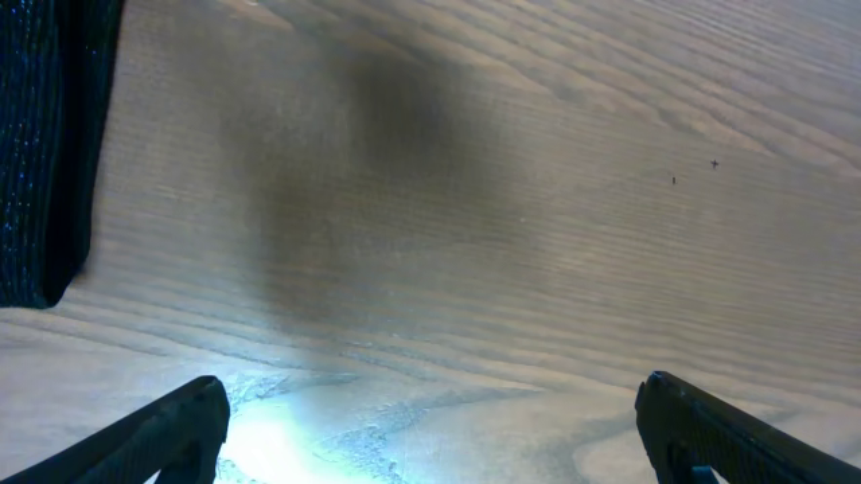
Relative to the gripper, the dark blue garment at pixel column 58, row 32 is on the left.
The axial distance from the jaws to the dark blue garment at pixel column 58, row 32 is 14.0 cm.
